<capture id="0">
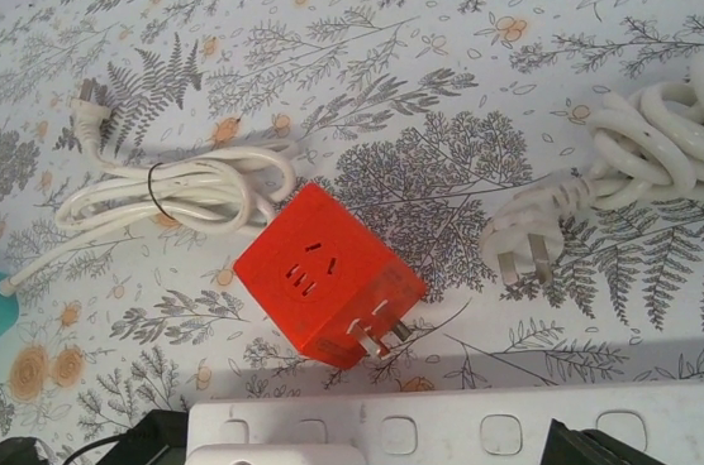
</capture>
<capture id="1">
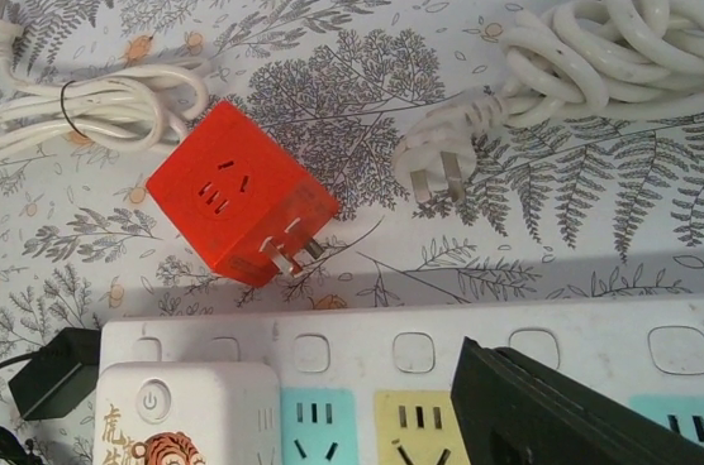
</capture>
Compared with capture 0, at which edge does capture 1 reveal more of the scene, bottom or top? Bottom
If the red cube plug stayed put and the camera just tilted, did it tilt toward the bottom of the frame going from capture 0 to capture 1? Yes
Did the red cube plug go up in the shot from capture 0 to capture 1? Yes
